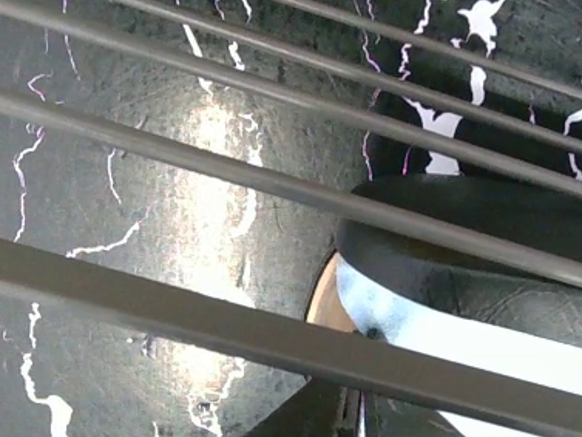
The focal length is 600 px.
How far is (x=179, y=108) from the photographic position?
0.554ft

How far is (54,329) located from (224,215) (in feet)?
0.221

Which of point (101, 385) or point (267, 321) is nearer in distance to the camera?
point (267, 321)

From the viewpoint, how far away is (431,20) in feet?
0.505

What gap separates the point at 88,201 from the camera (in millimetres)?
180

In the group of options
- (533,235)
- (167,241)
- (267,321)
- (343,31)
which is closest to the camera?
(267,321)

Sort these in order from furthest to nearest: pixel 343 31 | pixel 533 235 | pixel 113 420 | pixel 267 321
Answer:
pixel 113 420
pixel 343 31
pixel 533 235
pixel 267 321

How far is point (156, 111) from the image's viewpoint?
170mm

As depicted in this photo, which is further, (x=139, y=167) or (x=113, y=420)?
(x=113, y=420)

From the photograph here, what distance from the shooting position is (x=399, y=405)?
0.306 ft

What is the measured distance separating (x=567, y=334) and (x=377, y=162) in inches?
3.23

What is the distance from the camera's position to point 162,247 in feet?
0.597

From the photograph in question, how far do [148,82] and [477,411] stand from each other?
0.125m

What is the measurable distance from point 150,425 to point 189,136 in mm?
98

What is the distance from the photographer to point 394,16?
0.155m

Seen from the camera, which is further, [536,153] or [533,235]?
[536,153]

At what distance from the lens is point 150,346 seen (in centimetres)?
19.3

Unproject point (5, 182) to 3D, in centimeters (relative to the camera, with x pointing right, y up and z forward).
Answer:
(-8.0, 0.9, 18.2)

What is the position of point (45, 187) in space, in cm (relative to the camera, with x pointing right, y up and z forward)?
(-6.8, 0.8, 18.0)

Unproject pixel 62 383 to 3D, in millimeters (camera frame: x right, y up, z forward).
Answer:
(-73, -54, 201)

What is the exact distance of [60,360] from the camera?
19.8cm

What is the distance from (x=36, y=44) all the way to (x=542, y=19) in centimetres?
13.0

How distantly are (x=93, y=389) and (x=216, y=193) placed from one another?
0.080 metres
